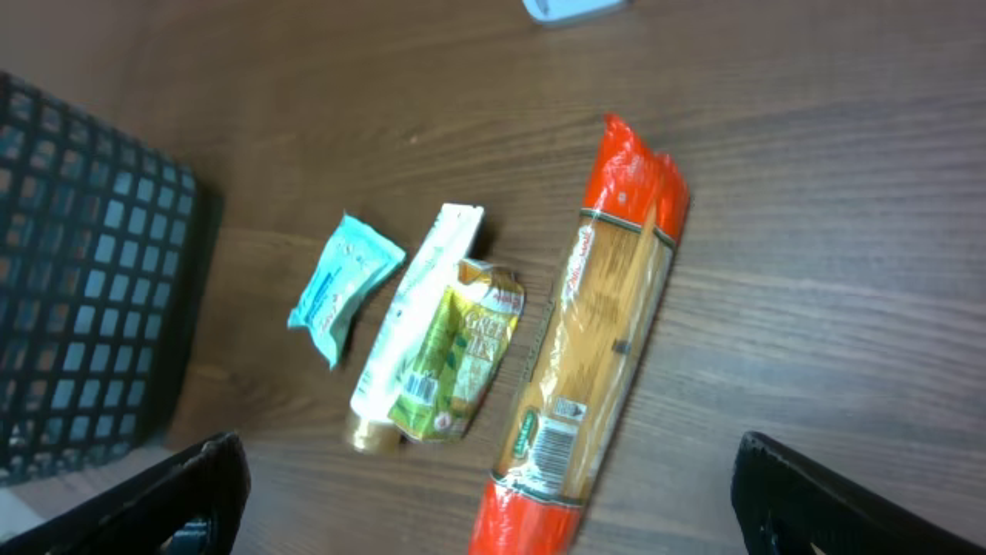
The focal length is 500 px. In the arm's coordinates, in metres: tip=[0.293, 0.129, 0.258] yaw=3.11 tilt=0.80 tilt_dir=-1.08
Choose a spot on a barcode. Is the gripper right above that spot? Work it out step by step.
Barcode: pixel (556, 433)
Spot straight below the gripper: (676, 416)
Gap right in the image ≈ -0.065 m
Gap up in the image ≈ -0.010 m
Image right, in the arm's axes = (cos(yaw), sin(yaw)) = (cos(3.11), sin(3.11)) = (-1.000, 0.032)
Image up, in the arm's axes = (-sin(yaw), cos(yaw)) = (-0.032, -1.000)
Move = gap right × image right + gap up × image up = -0.065 × (-1.000, 0.032) + (-0.010) × (-0.032, -1.000) = (0.065, 0.008) m
Target = tip + move = (0.293, 0.129) + (0.065, 0.008) = (0.358, 0.137) m
Length of the move = √(0.065² + 0.008²) = 0.065 m
Lined up (within 0.02 m)? 0.065 ≥ 0.02, so no
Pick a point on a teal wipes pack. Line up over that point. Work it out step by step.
Teal wipes pack: pixel (361, 259)
Spot straight below the gripper: (676, 416)
Gap right in the image ≈ -0.259 m
Gap up in the image ≈ 0.132 m
Image right, in the arm's axes = (cos(yaw), sin(yaw)) = (cos(3.11), sin(3.11)) = (-1.000, 0.032)
Image up, in the arm's axes = (-sin(yaw), cos(yaw)) = (-0.032, -1.000)
Move = gap right × image right + gap up × image up = -0.259 × (-1.000, 0.032) + 0.132 × (-0.032, -1.000) = (0.255, -0.140) m
Target = tip + move = (0.293, 0.129) + (0.255, -0.140) = (0.548, -0.011) m
Length of the move = √(0.255² + (-0.140)²) = 0.291 m
Lined up to begin with (within 0.02 m)? 0.291 ≥ 0.02, so no
